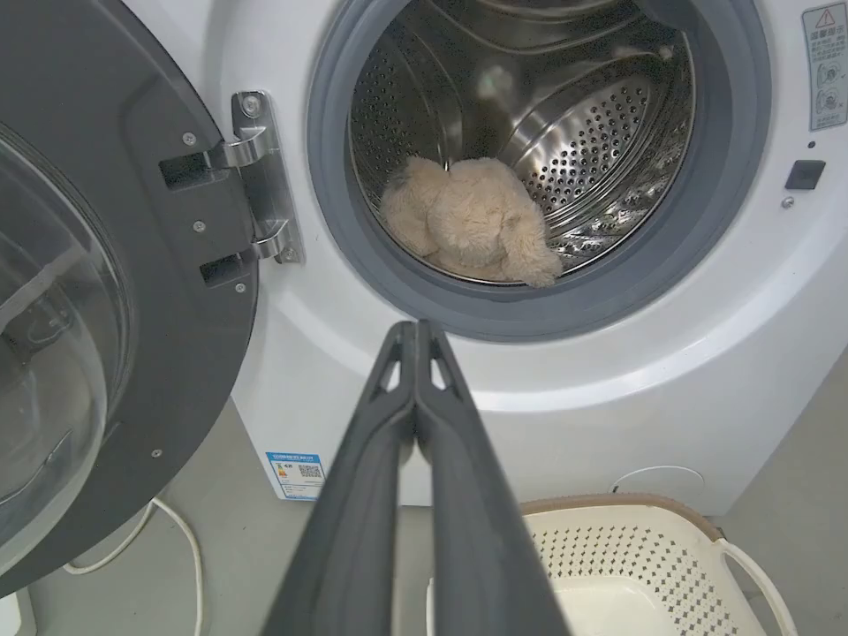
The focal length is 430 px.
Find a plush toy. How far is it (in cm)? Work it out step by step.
Position in the image: (463, 215)
Edges: (465, 275), (483, 158)
Size in pixels = sqrt((483 - 465)^2 + (275 - 158)^2) = 118 px
Actual size: about 12.8 cm
Depth = focal length * actual size / size in pixels = 430 * 12.8 / 118 = 46.6 cm
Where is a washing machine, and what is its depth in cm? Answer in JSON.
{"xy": [140, 266], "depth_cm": 28.2}
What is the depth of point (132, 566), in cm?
57.0
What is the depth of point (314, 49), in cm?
29.4
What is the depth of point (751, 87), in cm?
27.9
